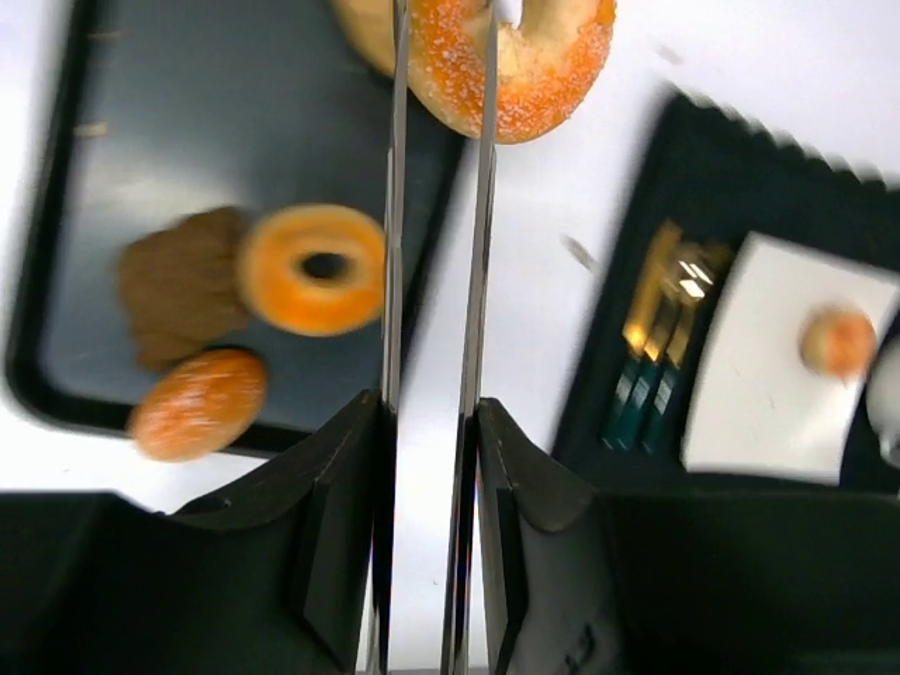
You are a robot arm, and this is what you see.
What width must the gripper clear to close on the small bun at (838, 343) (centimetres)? The estimated width of the small bun at (838, 343) is 6.5 cm.
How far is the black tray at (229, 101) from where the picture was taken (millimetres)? The distance between the lens and the black tray at (229, 101) is 335 mm.
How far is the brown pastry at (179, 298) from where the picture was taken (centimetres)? From the viewpoint of this photo, the brown pastry at (179, 298) is 30.7 cm away.
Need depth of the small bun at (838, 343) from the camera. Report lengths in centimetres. From the viewpoint of this photo, the small bun at (838, 343) is 49.5 cm away.
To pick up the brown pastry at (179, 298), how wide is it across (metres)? The true width of the brown pastry at (179, 298) is 0.064 m.
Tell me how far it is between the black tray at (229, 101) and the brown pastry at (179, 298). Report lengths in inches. The vector from the black tray at (229, 101) to the brown pastry at (179, 298) has a length of 5.0 in.
